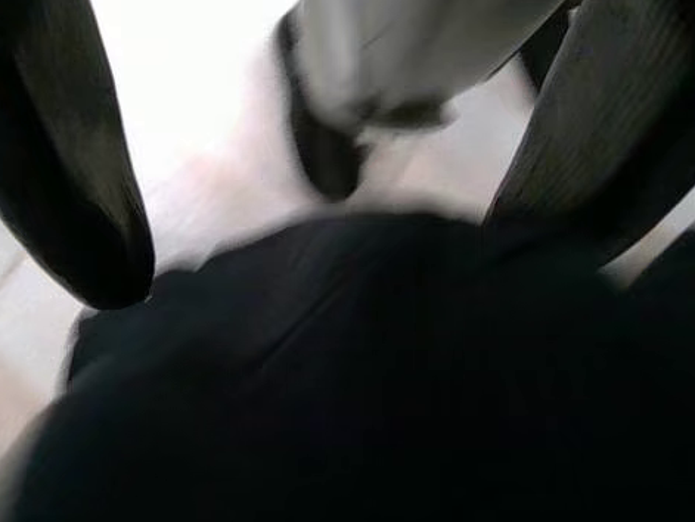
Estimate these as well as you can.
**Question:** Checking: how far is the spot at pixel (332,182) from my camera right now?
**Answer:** 586 millimeters

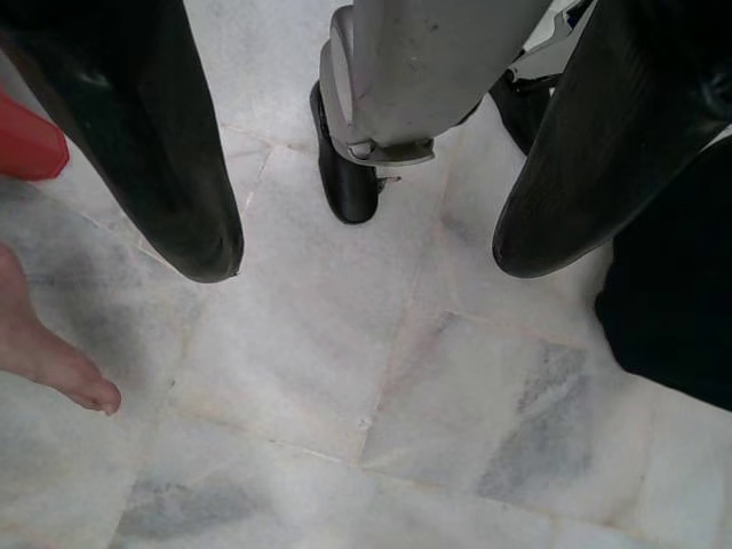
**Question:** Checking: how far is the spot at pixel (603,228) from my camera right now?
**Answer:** 79 millimeters

